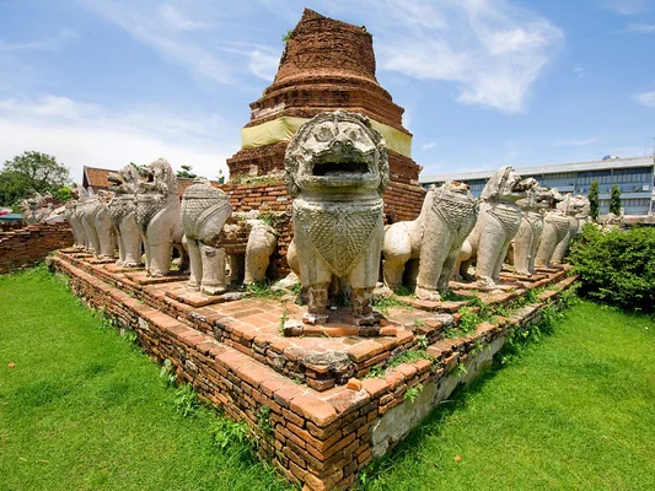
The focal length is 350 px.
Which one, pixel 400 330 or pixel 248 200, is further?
pixel 248 200

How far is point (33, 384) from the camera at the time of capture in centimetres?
350

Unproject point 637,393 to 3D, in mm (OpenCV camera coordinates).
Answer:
(3280, 1568, 3663)

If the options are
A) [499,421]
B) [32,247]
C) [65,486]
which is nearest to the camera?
[65,486]

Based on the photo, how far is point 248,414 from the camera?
105 inches

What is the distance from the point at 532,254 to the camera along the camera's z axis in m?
6.27

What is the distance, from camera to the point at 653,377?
4.02 meters

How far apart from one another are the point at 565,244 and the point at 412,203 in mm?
4491

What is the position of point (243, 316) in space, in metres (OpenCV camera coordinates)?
(-0.86, 0.73, 3.58)

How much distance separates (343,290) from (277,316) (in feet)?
2.48

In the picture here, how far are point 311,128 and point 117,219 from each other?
493cm

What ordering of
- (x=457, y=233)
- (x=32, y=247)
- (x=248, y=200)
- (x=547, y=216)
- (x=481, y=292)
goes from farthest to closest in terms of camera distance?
(x=32, y=247), (x=547, y=216), (x=248, y=200), (x=481, y=292), (x=457, y=233)

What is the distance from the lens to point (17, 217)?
24037 mm

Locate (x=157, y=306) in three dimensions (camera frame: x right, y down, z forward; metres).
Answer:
(-2.15, 0.77, 4.39)

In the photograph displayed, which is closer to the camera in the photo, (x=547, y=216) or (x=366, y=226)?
(x=366, y=226)

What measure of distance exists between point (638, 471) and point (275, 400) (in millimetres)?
2764

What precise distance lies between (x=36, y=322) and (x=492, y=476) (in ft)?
21.4

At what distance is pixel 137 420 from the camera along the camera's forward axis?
9.96 ft

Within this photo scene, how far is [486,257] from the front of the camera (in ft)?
15.7

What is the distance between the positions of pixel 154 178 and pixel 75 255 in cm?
545

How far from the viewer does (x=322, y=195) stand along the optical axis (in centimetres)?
277

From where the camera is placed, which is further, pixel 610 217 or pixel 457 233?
pixel 610 217
